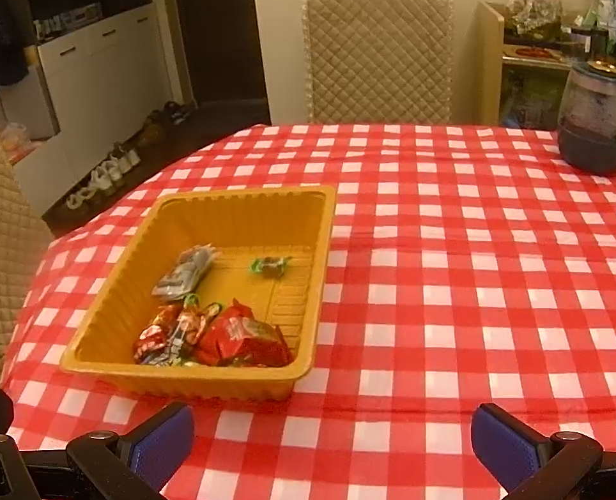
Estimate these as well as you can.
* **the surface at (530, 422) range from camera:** 0.33 meters
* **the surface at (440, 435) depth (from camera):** 0.34 meters
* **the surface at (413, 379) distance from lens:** 0.39 meters
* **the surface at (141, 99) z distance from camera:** 2.97 meters
